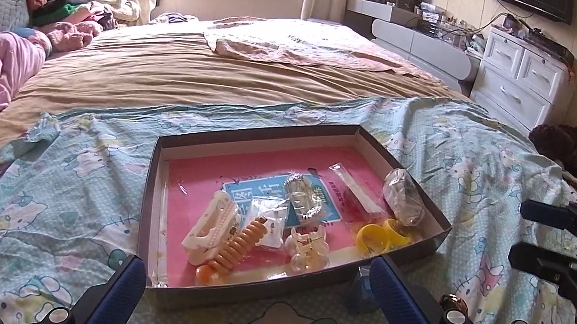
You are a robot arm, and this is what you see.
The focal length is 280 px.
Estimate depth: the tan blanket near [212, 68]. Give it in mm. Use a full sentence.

The tan blanket near [212, 68] appears at a camera distance of 694mm.

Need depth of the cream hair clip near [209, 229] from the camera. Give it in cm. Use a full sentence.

Seen from the camera, the cream hair clip near [209, 229] lies at a depth of 24.5cm.

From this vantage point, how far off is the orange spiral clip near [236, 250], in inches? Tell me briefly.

The orange spiral clip near [236, 250] sits 9.1in from the camera.

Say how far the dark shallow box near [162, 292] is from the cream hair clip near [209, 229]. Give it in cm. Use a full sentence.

The straight-line distance between the dark shallow box near [162, 292] and the cream hair clip near [209, 229] is 7.7cm.

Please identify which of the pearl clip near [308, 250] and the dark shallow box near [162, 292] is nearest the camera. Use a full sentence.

Of the pearl clip near [308, 250] and the dark shallow box near [162, 292], the shallower in depth is the dark shallow box.

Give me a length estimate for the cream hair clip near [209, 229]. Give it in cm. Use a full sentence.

The longest side of the cream hair clip near [209, 229] is approximately 7.3cm.

